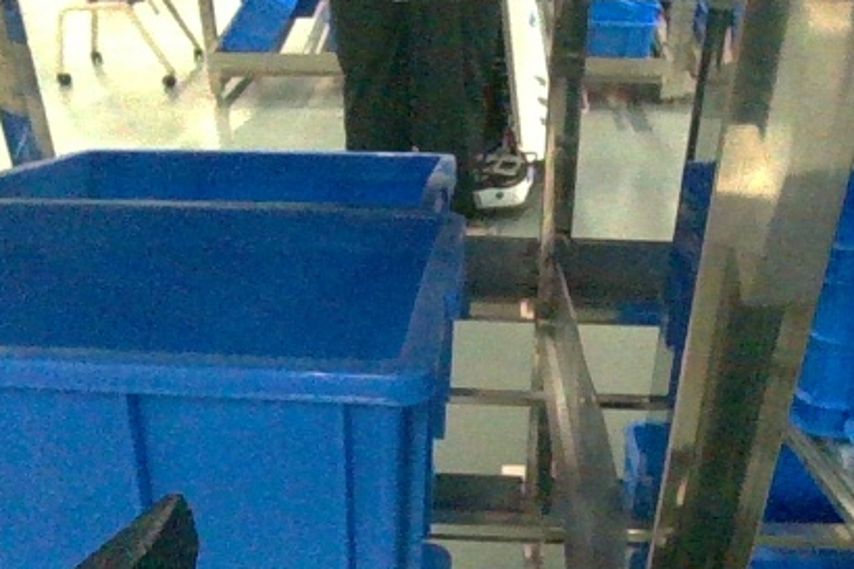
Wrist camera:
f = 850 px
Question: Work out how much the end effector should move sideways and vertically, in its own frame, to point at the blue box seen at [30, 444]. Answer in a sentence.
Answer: In the gripper's frame, pointing the fingers straight at the blue box seen at [30, 444] calls for a shift of 218 millimetres to the left and 187 millimetres down.

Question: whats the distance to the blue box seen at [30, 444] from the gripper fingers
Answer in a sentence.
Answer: Measured at the fingertips, my distance to the blue box seen at [30, 444] is 374 millimetres.

